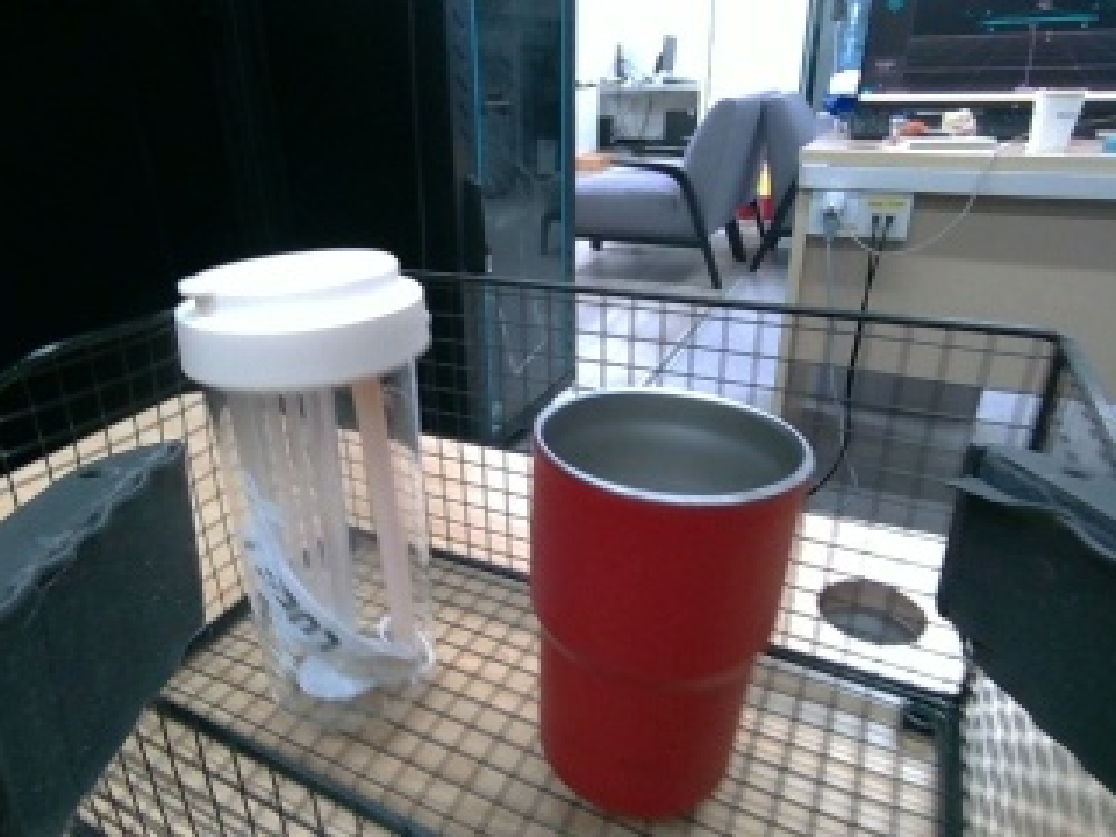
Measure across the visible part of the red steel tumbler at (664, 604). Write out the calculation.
Physical size ≈ 7.5 cm
Edges: (531, 568), (770, 633)
Apparent size = √((770 - 531)² + (633 - 568)²) = 248 px
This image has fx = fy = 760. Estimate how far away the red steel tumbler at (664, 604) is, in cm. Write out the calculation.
Distance from the camera = focal length × physical size / apparent size = 760 × 7.5 / 248 = 23.0 cm
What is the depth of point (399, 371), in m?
0.260
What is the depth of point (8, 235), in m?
1.141
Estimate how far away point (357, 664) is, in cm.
29.2
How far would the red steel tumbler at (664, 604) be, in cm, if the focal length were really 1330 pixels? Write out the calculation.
Distance from the camera = focal length × physical size / apparent size = 1330 × 7.5 / 248 = 40.2 cm
